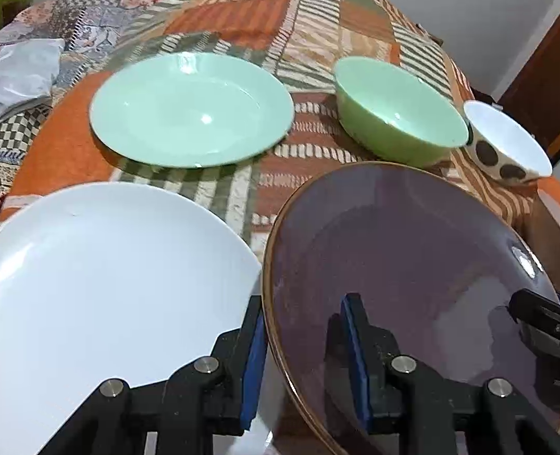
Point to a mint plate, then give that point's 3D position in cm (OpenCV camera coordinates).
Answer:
(193,116), at (-7.7, -9.5, 25.9)

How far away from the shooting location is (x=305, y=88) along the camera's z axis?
1.068ft

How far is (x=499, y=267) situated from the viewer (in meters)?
0.164

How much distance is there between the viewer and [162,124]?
0.245 metres

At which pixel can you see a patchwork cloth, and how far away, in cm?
(265, 7), 42.9 cm

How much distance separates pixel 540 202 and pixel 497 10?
6.842ft

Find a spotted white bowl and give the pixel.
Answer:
(508, 145)

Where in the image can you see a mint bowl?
(398, 119)

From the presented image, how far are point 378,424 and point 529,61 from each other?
2.598m

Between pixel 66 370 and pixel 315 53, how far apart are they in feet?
1.483

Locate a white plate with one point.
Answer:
[99,293]

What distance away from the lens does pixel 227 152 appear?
0.233 m

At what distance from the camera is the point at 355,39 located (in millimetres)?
459

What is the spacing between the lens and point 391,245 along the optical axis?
0.154m

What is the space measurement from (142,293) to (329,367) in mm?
110

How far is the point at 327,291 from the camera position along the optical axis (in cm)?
12.8

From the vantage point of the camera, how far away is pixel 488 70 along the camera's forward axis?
1.762 m

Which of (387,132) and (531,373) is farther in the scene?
(387,132)

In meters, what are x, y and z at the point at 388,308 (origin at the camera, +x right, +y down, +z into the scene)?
(0.048, 0.037, 0.134)

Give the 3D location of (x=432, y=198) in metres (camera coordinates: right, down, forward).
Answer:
(0.091, -0.017, 0.175)

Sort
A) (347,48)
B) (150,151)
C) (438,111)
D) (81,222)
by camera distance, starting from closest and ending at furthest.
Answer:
(81,222), (150,151), (438,111), (347,48)

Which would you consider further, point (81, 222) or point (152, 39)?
point (152, 39)
